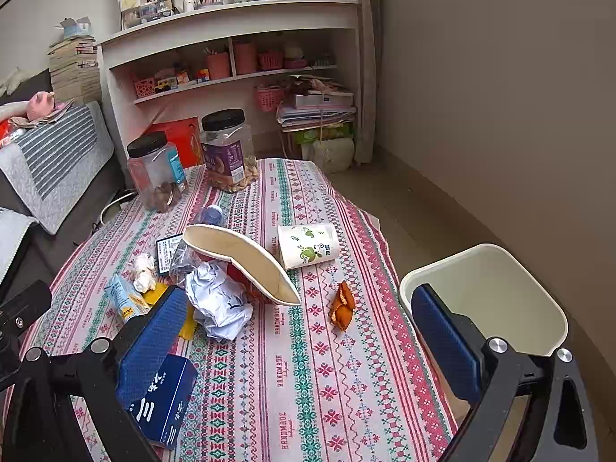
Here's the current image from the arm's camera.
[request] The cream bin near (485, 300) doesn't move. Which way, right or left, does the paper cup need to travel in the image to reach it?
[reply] Right
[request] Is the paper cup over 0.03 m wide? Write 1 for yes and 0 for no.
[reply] 1
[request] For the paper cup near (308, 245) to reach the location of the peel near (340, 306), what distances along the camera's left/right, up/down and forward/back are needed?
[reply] Right 0.040 m, down 0.072 m, back 0.050 m
